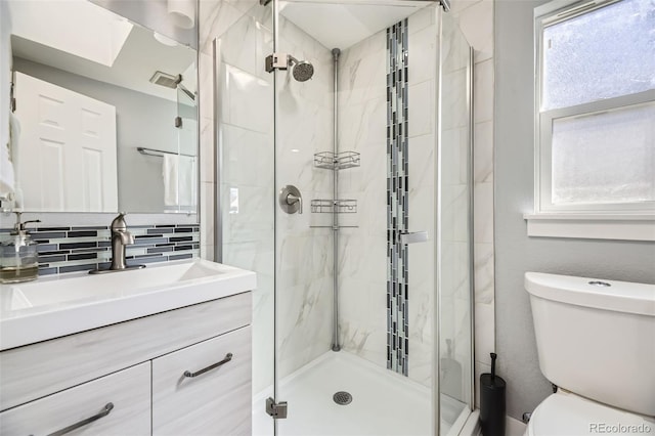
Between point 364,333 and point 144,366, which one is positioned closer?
point 144,366

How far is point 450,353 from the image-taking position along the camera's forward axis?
125 centimetres

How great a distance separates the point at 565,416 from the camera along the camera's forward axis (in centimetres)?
90

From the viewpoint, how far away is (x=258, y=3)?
1.26 m

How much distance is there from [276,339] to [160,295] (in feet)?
2.16

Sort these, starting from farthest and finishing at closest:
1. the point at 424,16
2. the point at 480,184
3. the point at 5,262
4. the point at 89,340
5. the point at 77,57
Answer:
the point at 480,184
the point at 424,16
the point at 77,57
the point at 5,262
the point at 89,340

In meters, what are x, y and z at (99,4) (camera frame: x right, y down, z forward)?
(-0.83, -0.78, 1.04)

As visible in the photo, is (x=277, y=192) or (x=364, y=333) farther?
(x=364, y=333)

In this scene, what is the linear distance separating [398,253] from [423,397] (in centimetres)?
67

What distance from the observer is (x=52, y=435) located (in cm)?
55

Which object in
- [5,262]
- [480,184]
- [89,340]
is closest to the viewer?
[89,340]

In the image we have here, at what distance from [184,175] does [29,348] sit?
84 cm

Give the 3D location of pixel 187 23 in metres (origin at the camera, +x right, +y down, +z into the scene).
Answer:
(-0.62, -0.87, 1.26)

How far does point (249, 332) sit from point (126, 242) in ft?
1.76

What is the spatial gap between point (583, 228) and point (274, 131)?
1.35m

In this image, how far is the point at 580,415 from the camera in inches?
35.6

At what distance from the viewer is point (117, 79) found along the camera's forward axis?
108 centimetres

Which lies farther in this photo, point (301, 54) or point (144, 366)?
point (301, 54)

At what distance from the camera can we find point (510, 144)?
135 centimetres

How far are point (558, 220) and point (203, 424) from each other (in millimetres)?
1516

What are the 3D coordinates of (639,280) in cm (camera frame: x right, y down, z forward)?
(118, 24, 108)

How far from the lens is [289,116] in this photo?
125cm

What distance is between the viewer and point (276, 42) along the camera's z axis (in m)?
1.15
